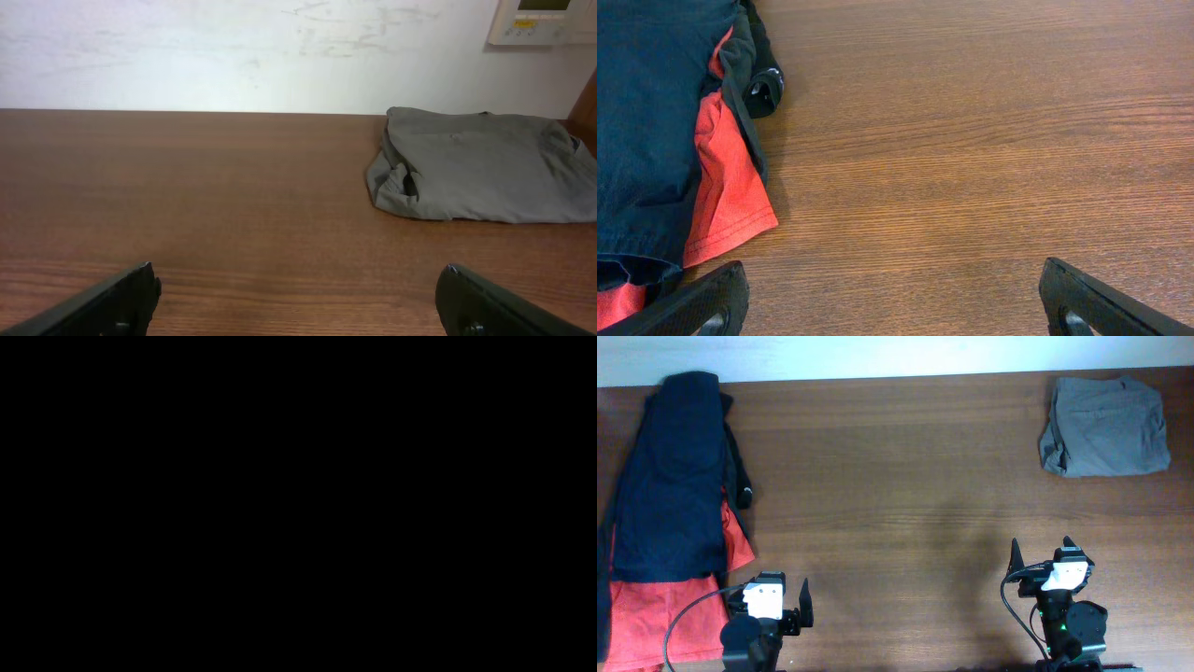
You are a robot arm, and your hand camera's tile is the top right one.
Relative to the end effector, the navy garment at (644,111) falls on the left.
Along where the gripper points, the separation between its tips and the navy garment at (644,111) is 16.2 cm.
